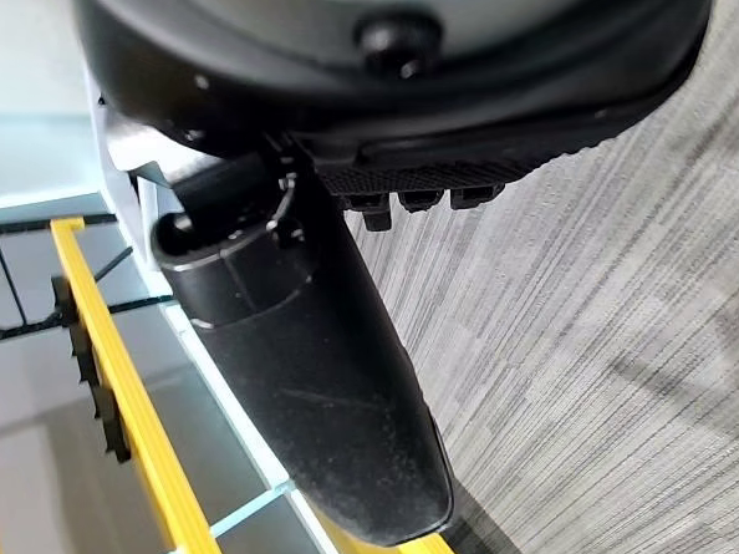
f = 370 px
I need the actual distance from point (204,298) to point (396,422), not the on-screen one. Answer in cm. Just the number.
5.0

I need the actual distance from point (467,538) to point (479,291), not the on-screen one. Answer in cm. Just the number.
67.9

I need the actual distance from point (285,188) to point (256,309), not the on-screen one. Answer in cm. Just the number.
2.2

